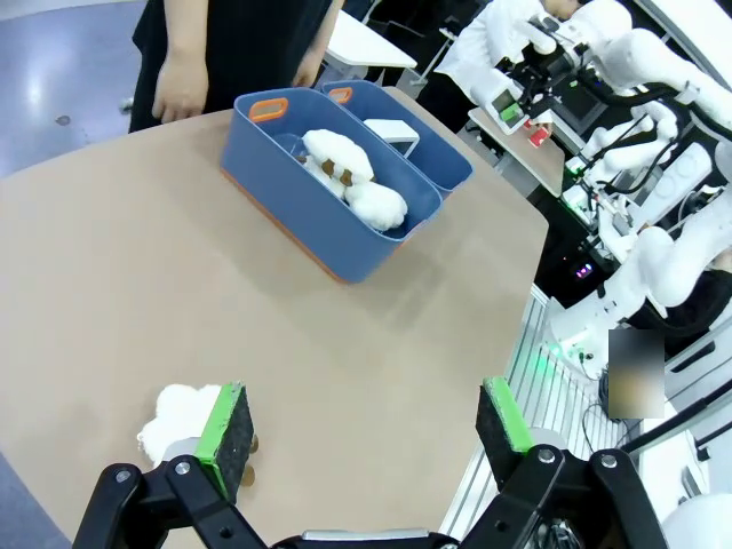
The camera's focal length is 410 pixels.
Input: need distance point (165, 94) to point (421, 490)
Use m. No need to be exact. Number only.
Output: 0.62
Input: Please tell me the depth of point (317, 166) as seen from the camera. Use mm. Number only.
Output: 545
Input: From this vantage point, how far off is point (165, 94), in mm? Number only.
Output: 526
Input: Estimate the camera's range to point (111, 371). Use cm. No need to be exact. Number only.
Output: 30
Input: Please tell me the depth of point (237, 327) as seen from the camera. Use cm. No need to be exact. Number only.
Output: 39
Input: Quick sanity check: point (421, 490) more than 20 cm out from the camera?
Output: Yes
